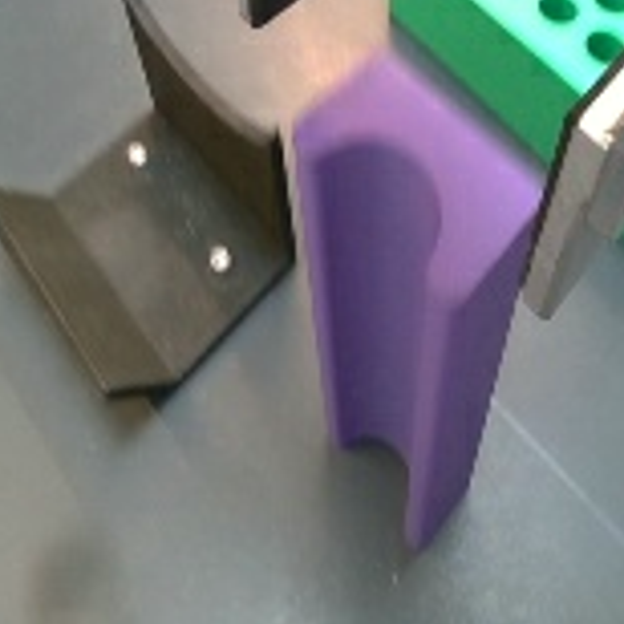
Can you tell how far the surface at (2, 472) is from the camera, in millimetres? Somewhere near 302mm.
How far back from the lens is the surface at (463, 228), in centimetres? Roughly 15.1cm.
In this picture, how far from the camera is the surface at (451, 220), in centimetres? I'd estimate 15.2cm.
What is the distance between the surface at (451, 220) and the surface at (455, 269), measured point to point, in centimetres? They're about 1.1cm apart.
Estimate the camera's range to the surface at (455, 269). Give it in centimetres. About 14.6cm.
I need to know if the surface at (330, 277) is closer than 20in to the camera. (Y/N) Y
